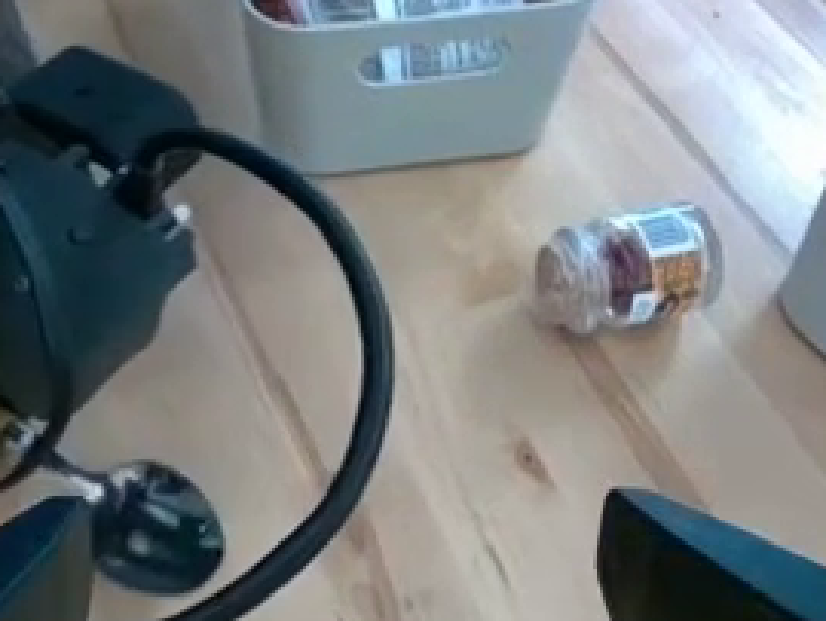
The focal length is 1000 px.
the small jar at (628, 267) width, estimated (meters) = 0.040
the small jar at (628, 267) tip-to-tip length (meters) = 0.064
